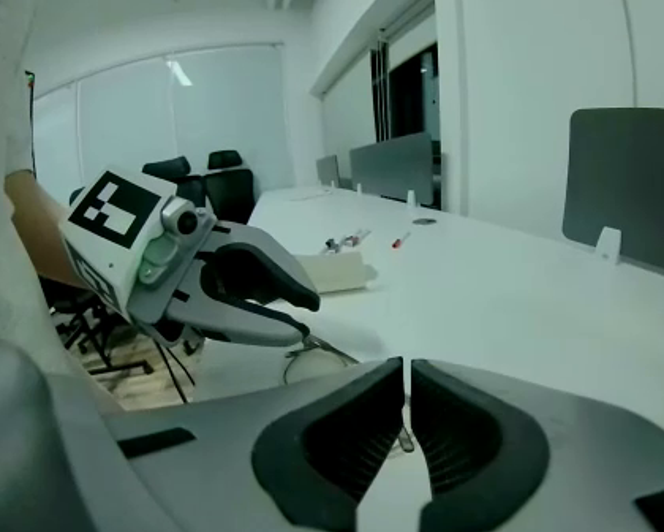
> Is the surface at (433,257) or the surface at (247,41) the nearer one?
surface at (433,257)
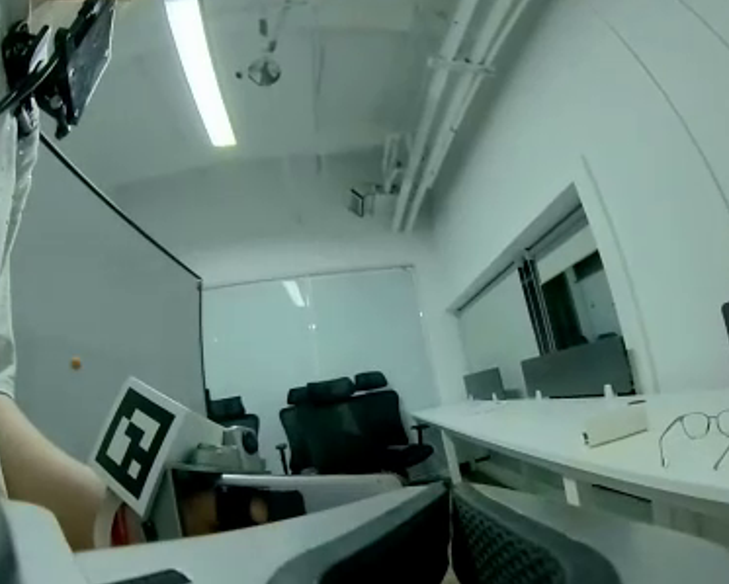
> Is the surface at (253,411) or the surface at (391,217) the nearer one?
surface at (253,411)
